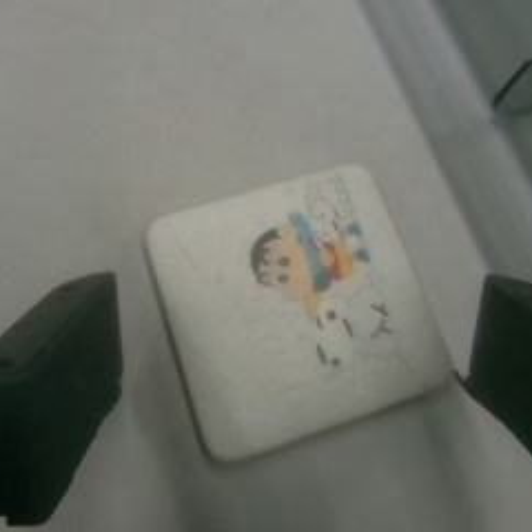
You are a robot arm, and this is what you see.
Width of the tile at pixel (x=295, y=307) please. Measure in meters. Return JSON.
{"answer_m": 0.058}
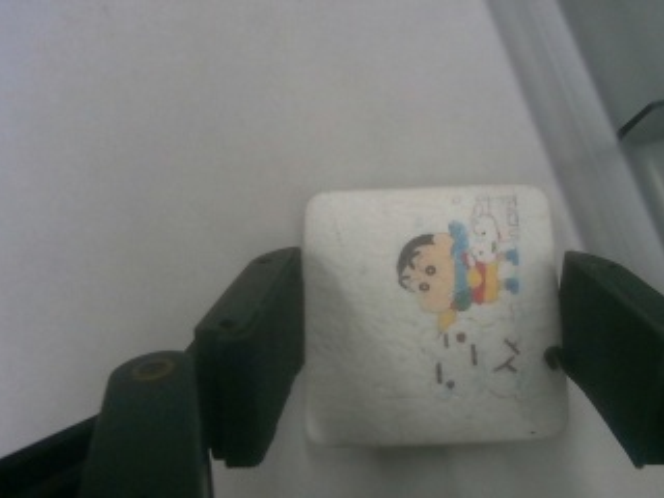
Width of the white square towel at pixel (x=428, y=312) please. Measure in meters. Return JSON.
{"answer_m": 0.049}
